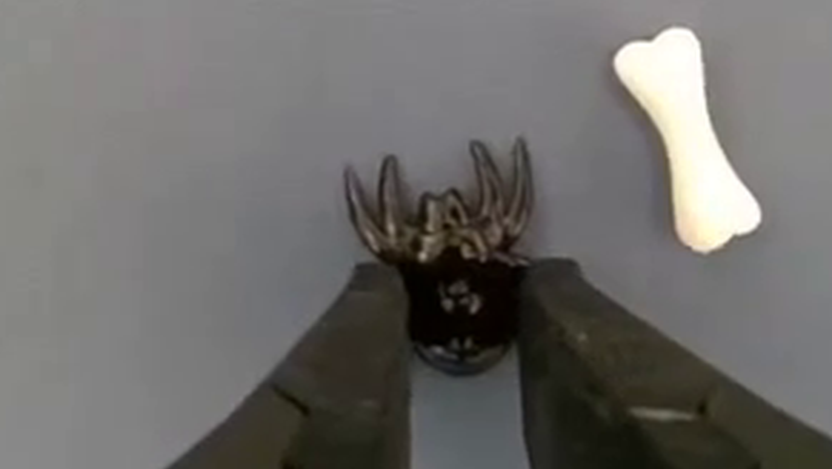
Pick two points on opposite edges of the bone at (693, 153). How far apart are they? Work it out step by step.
Physical size: about 2.4 cm
Endpoints: (650, 40), (727, 241)
Size in pixels = sqrt((727 - 650)^2 + (241 - 40)^2) = 215 px
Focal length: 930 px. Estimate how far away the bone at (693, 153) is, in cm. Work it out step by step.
Distance from the camera = focal length * physical size / size in pixels = 930 * 2.4 / 215 = 10.4 cm
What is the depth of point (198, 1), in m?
0.109
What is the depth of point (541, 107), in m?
0.106
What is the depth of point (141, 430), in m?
0.114
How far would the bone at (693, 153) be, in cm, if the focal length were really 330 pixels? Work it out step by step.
Distance from the camera = focal length * physical size / size in pixels = 330 * 2.4 / 215 = 3.7 cm
